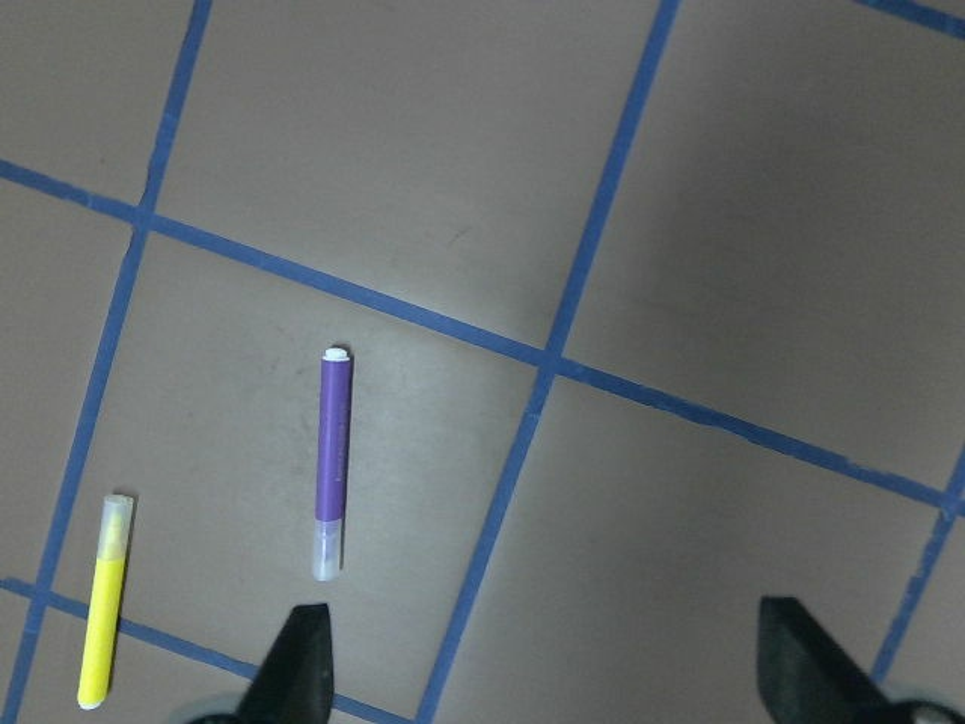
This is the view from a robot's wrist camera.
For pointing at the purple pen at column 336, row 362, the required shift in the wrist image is up.
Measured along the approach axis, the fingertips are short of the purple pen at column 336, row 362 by 0.234 metres.
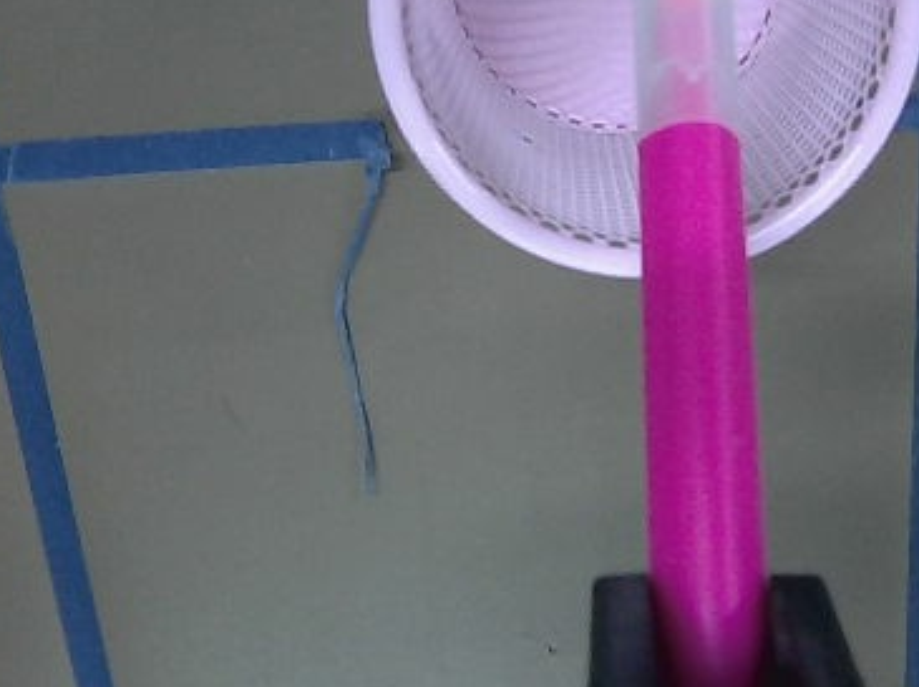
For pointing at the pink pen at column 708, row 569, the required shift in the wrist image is up.
